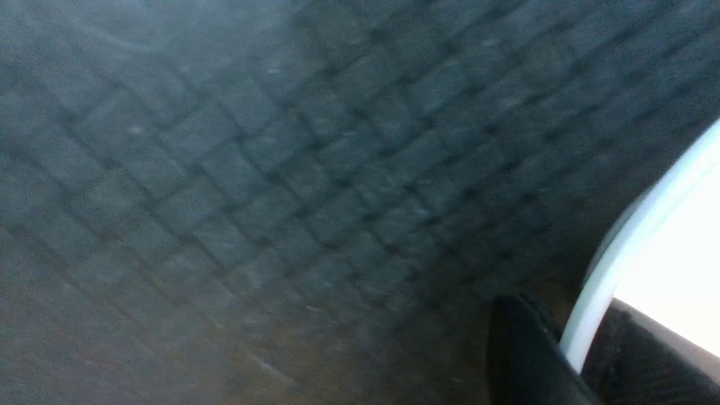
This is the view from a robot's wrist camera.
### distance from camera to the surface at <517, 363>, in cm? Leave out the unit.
8.9

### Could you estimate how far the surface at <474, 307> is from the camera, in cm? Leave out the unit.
12.0

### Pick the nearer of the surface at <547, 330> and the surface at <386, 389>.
surface at <547, 330>

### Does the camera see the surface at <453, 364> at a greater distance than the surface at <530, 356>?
yes

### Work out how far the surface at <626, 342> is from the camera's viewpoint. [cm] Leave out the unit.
9.8

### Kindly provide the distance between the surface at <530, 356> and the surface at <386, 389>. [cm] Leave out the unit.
4.7

